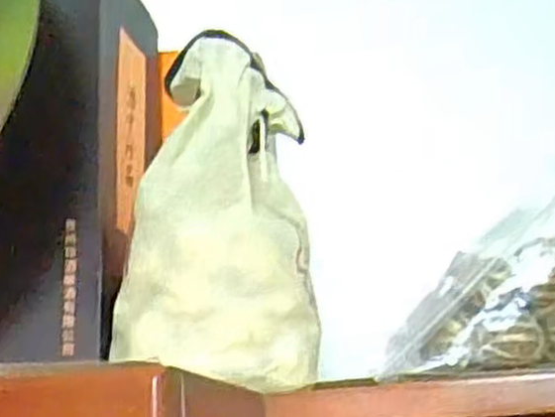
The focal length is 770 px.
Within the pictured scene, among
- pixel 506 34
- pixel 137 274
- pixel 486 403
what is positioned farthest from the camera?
pixel 506 34

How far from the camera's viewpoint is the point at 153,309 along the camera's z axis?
1.350 ft

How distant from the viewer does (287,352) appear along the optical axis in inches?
16.15

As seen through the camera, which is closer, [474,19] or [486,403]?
[486,403]

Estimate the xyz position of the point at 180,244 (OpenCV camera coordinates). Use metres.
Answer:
(-0.052, 0.019, 0.416)

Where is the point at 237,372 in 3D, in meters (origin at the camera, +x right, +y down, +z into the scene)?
(-0.021, 0.085, 0.398)

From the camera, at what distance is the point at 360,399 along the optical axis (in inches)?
15.38

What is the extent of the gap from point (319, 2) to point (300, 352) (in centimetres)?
46.3

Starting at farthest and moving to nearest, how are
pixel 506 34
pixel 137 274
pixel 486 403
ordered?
1. pixel 506 34
2. pixel 137 274
3. pixel 486 403

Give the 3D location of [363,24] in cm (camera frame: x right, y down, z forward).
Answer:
(8.6, -18.5, 77.7)

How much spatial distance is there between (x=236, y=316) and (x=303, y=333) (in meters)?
0.041

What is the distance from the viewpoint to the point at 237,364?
39.9 centimetres

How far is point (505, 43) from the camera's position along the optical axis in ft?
2.508

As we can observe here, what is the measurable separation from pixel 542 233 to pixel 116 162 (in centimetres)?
27.7

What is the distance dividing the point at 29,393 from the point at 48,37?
27.6 centimetres

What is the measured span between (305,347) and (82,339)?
12.7cm

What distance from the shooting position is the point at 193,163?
45.1cm

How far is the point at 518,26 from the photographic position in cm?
78.6

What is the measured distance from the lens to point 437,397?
38.9cm

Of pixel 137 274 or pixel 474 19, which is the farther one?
pixel 474 19

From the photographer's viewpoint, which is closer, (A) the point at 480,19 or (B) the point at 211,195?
(B) the point at 211,195

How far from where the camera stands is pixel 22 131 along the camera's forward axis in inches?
18.66

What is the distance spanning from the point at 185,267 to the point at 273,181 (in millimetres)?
108
